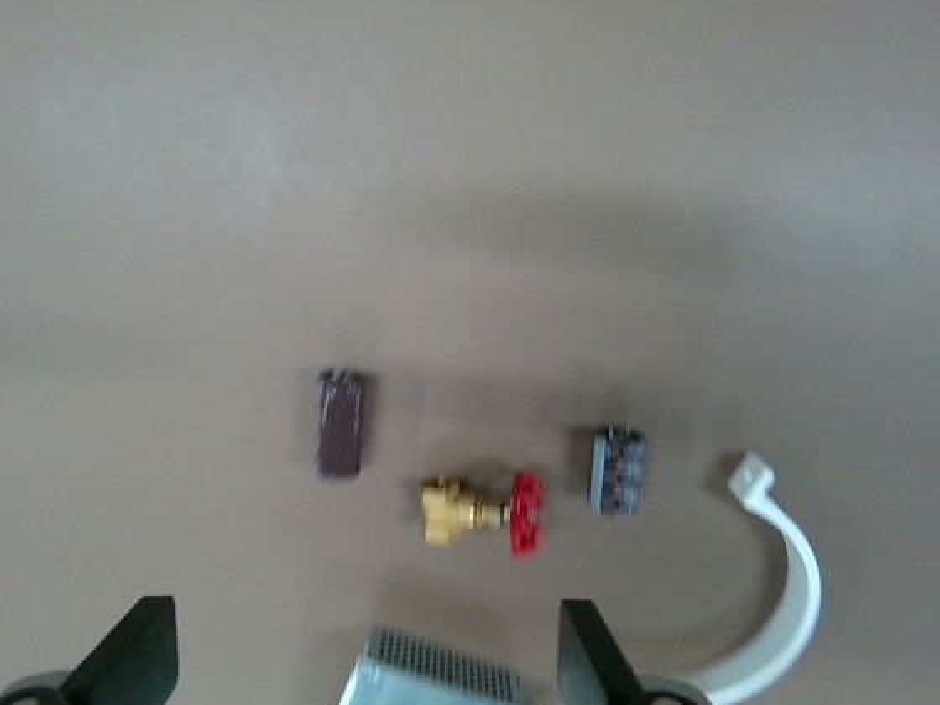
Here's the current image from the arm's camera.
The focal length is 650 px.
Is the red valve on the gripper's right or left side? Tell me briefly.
Right, judging by the image.

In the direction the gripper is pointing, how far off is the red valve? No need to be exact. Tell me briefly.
About 0.22m along the axis.

